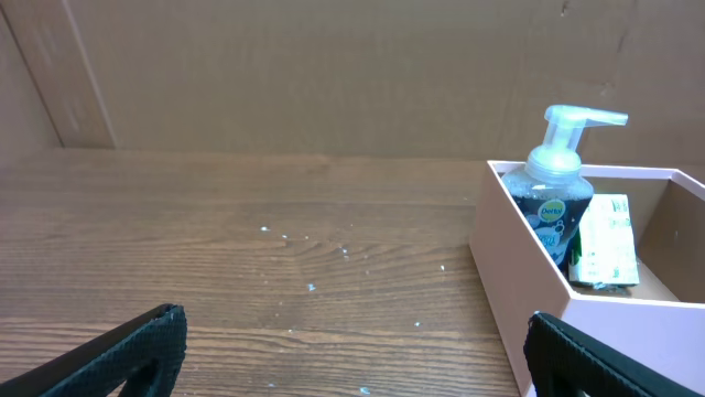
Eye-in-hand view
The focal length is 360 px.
L/R offset from the gripper to the green-and-white Dettol soap packet ... 0.234 m to the right
the green-and-white Dettol soap packet forward separation from fingertips along the gripper's axis ... 0.204 m
